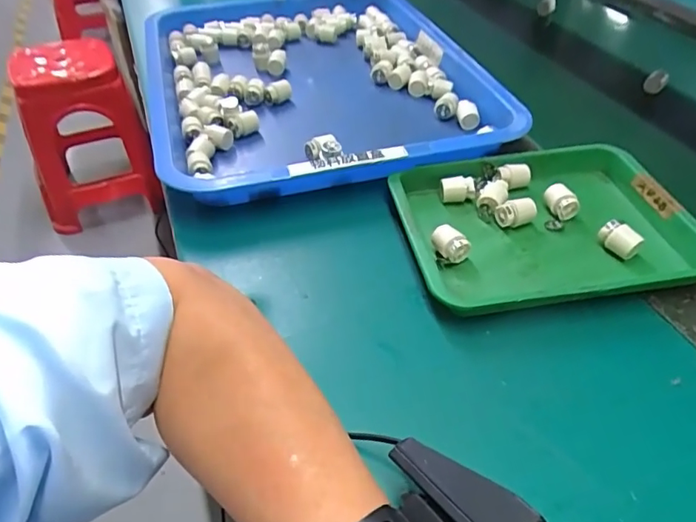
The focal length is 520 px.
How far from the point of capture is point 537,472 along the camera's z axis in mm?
282

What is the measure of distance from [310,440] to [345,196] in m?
0.270

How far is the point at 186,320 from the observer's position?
258 millimetres

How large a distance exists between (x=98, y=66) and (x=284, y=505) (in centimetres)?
154.1

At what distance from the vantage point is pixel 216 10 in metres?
0.757

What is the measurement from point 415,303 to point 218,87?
0.359 m

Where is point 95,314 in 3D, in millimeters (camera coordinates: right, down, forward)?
(-112, 24, 230)

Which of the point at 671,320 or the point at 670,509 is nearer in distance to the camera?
the point at 670,509

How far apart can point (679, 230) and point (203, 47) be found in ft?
1.826

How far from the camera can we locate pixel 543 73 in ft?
4.791

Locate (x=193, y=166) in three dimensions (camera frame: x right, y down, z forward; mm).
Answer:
(-137, -84, 460)

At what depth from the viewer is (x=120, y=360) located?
23.2 cm

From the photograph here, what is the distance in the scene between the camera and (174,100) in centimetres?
56.5

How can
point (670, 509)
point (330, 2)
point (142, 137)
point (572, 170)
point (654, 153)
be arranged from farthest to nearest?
point (142, 137)
point (654, 153)
point (330, 2)
point (572, 170)
point (670, 509)

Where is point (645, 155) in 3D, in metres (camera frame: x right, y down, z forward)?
(0.602, -0.214, 1.075)

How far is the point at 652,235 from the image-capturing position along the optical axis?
1.369 ft

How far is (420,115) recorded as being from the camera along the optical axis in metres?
0.563

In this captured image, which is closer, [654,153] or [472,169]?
[472,169]

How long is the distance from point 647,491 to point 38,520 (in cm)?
29.6

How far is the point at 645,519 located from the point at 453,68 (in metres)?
0.470

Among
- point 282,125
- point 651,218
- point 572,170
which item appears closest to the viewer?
point 651,218

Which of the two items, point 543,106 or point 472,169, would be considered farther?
point 543,106

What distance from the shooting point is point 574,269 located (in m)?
0.405
